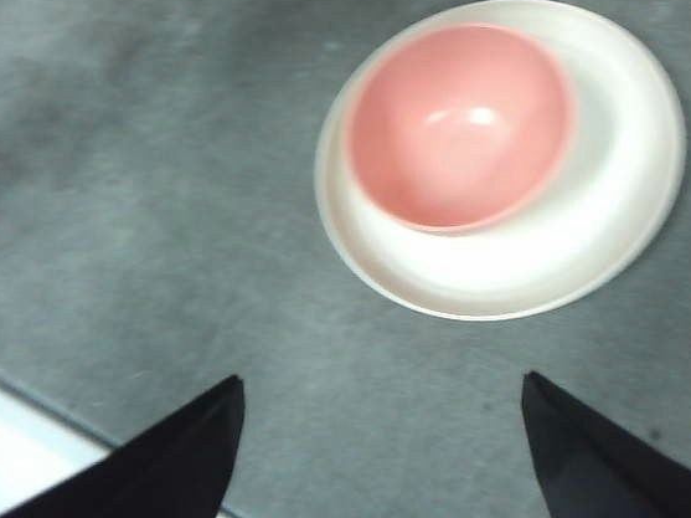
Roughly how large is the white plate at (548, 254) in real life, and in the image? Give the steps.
Actual size ≈ 20.3 cm
Edge pixels: (316, 159), (682, 159)
Apparent size = 682 - 316 = 366 px
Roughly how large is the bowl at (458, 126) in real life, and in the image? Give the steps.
Actual size ≈ 12.0 cm
Edge pixels: (345, 154), (572, 99)
Apparent size = sqrt((572 - 345)^2 + (154 - 99)^2) = 234 px
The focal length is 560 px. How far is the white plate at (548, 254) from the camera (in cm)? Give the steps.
Depth = focal length * actual size / apparent size = 560 * 20.3 / 366 = 31.1 cm
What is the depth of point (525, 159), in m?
0.32
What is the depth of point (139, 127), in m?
0.42
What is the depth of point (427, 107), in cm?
34.7
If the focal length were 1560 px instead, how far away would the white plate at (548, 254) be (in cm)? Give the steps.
Depth = focal length * actual size / apparent size = 1560 * 20.3 / 366 = 86.5 cm
